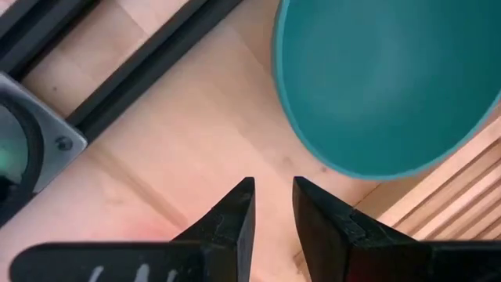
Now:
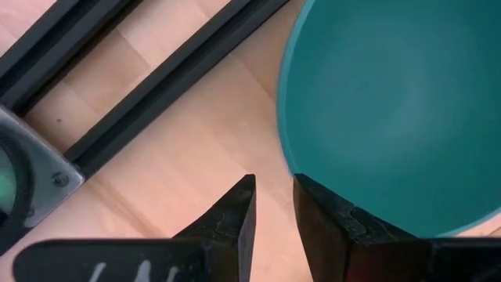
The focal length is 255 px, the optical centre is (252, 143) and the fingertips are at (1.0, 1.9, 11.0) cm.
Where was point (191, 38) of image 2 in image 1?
[185, 5]
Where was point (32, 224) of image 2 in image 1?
[39, 189]
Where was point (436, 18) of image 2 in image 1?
out of view
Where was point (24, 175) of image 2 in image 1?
[36, 139]
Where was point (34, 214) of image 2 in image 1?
[41, 178]
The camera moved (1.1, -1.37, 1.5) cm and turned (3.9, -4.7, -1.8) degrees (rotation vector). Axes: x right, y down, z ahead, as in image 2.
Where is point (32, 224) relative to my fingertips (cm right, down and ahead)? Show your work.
Same point in image 1: (39, 189)
Lens distortion: small
Corrected for the turn = (39, 189) rotated by (-3.9, 4.7, 1.8) degrees = (68, 198)
Shift in x = 68 - 32 = 36 px
Pixels from centre = 68 - 252 = -184 px
Depth = (focal length * move right - pixels from centre * move ahead) / shift = (255 * 1.1 - (-184) * 1.5) / 36 = (280.5 - (-276)) / 36 = 556.5 / 36 = 15.5 cm
Right of the camera: about -13.6 cm
Down from the camera: about 5.0 cm
Offset = (right, down, depth) - fingertips = (-13.6, 5.0, 15.5) - (1.0, 1.9, 11.0) = (-14.6, 3.1, 4.5) cm
Is that point where the fingertips would close? no
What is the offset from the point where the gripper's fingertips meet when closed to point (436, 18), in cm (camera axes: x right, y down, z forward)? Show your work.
Same point in image 1: out of view, so can't triangulate
Depth by eye: about 15.2 cm
Right of the camera: about 11.1 cm
Down from the camera: about -7.6 cm
Offset = (right, down, depth) - fingertips = (11.1, -7.6, 15.2) - (1.0, 1.9, 11.0) = (10.1, -9.5, 4.2) cm
Is that point where the fingertips would close? no
